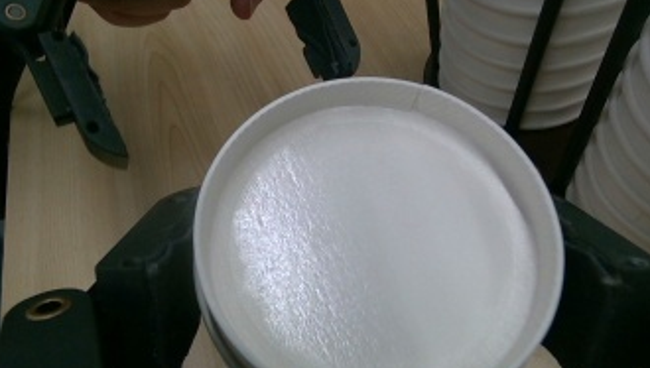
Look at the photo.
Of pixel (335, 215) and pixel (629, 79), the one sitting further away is pixel (629, 79).
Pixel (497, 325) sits 6.8 cm from the camera.
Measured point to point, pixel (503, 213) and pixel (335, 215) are 3.1 cm apart.
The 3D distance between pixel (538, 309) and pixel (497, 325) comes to 0.7 cm.
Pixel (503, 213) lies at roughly 7.8 cm from the camera.
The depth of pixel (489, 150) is 8.3 cm.
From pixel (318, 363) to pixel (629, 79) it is 14.1 cm.
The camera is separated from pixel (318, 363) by 6.4 cm.
